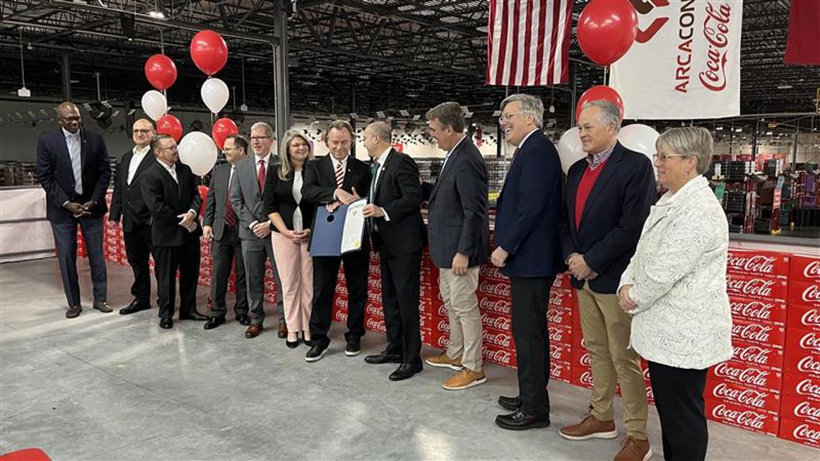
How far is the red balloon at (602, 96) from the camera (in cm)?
350.6
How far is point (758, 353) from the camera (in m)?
3.223
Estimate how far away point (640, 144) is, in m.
3.342
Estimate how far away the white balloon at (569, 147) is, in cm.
331.2
